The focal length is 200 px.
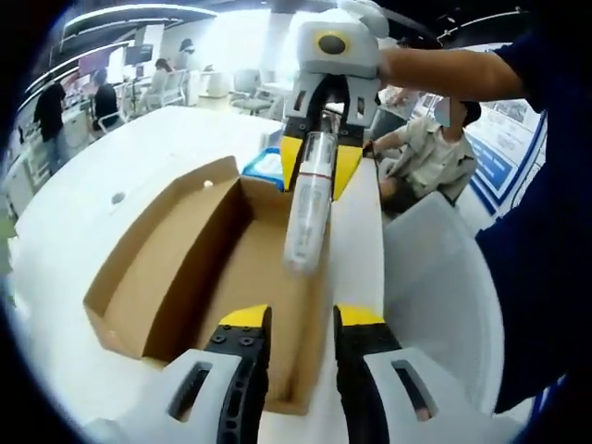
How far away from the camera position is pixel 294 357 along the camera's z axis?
202 mm

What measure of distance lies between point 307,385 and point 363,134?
0.22 metres

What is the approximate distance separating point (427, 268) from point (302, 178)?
0.28 metres

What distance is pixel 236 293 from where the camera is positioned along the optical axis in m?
0.25

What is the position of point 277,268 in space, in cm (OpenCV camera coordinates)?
(-4.0, 7.5, 29.4)

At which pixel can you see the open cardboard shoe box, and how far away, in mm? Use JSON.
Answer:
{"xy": [186, 267], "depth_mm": 183}

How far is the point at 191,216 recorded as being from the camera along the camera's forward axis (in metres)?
0.24

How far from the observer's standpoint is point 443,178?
2.778ft

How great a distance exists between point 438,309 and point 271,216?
1.073 feet

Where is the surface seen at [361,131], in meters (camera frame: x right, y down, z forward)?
(0.050, -0.076, 0.149)

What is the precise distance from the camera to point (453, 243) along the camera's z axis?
261 millimetres

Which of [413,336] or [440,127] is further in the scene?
[440,127]

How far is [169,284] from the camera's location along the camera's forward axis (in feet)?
0.50

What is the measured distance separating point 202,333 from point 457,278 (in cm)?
37.9

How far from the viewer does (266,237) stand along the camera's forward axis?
1.094ft

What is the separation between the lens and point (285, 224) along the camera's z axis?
349 millimetres

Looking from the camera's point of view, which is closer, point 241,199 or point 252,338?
point 252,338

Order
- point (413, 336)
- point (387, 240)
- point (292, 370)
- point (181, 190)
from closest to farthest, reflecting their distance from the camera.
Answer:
point (292, 370), point (413, 336), point (181, 190), point (387, 240)
